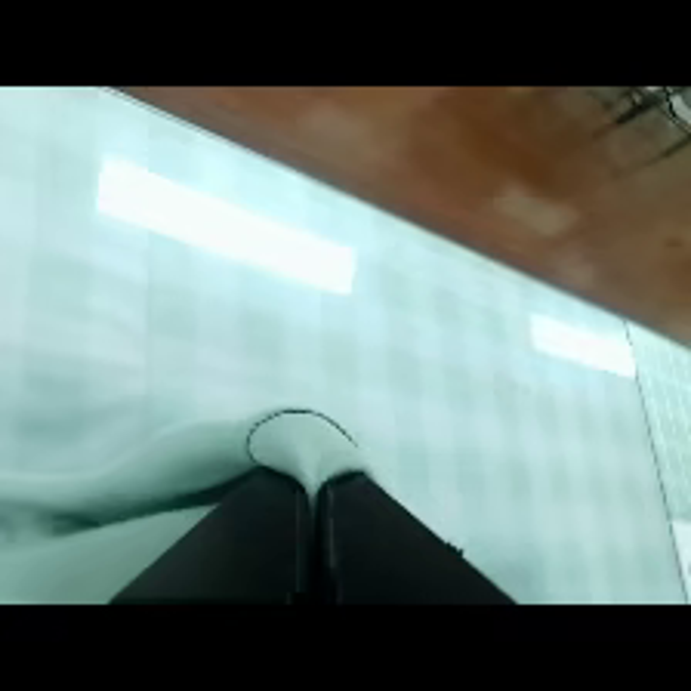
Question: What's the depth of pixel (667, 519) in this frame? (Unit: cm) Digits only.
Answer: 91.8

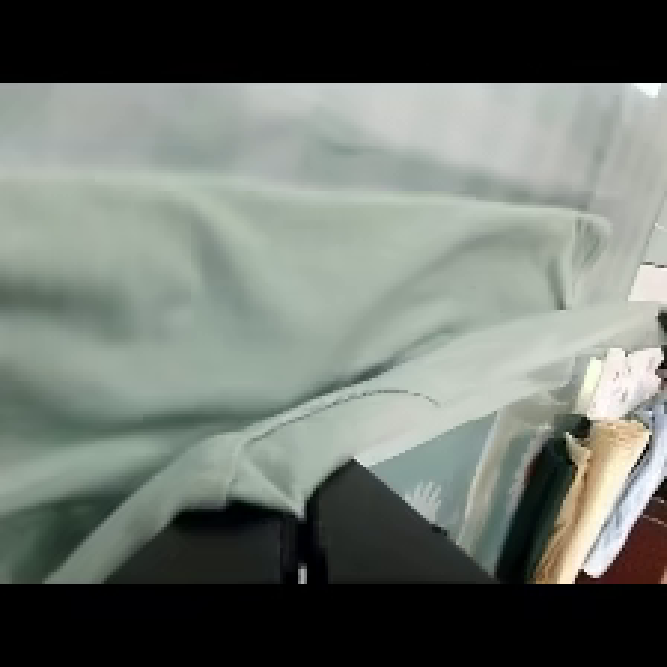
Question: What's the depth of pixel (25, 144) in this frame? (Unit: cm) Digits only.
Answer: 20.3

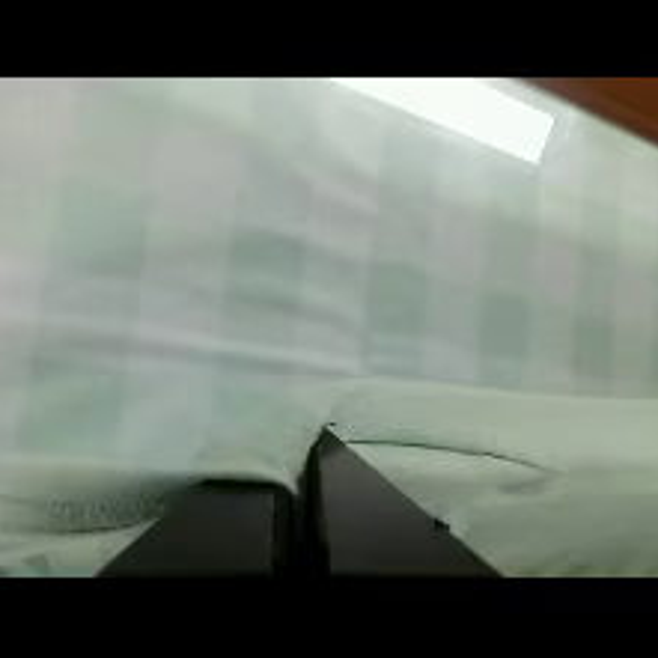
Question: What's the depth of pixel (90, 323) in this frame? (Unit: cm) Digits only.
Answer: 28.8

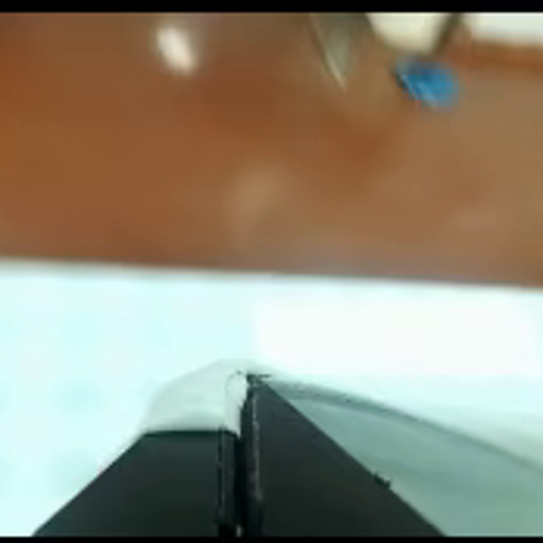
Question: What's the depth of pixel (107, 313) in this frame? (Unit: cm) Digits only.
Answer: 73.3

